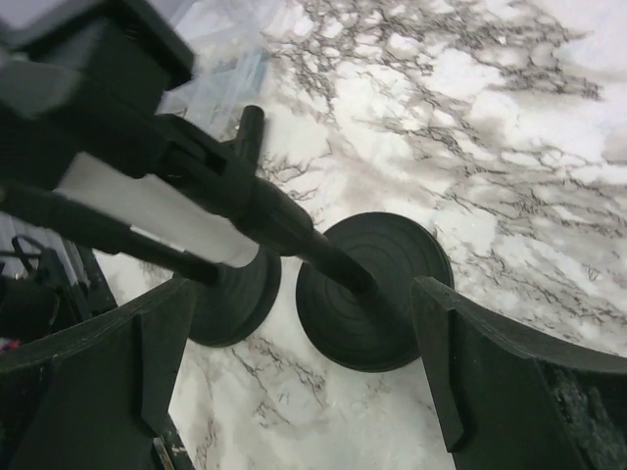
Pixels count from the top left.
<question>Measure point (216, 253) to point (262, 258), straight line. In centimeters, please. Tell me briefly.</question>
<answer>Point (216, 253) and point (262, 258) are 10.1 cm apart.</answer>
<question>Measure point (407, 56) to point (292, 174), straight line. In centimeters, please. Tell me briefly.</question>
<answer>Point (407, 56) and point (292, 174) are 14.4 cm apart.</answer>
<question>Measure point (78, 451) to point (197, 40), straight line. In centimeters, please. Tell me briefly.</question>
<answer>Point (78, 451) and point (197, 40) are 54.9 cm apart.</answer>
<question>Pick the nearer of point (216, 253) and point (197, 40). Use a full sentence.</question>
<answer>The nearer to the camera, of point (216, 253) and point (197, 40), is point (216, 253).</answer>
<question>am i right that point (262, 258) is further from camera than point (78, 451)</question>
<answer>Yes.</answer>
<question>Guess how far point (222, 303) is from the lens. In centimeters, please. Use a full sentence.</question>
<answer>As far as I can tell, point (222, 303) is 30.8 cm from the camera.</answer>
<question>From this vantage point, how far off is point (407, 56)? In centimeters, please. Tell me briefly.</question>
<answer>Looking through the camera, point (407, 56) is about 33.4 cm away.</answer>
